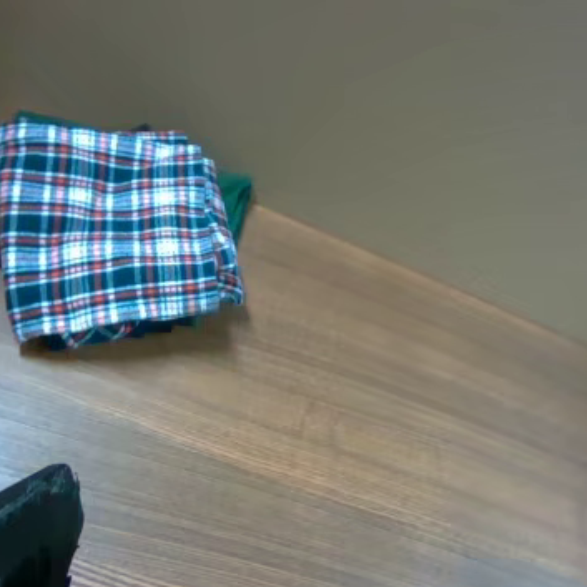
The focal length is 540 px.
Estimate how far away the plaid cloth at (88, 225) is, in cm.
55.0
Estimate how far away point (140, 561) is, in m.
0.456
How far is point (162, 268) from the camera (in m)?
0.540
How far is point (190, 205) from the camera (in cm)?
60.2
